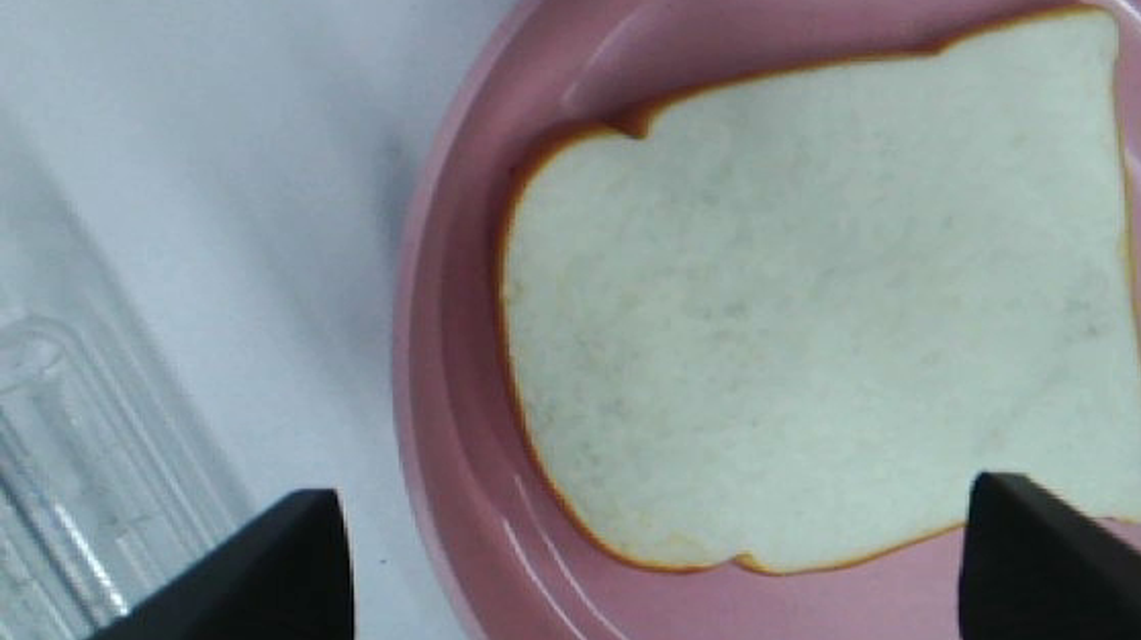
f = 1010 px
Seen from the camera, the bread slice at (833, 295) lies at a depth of 20 centimetres.
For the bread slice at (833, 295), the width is 13 centimetres.
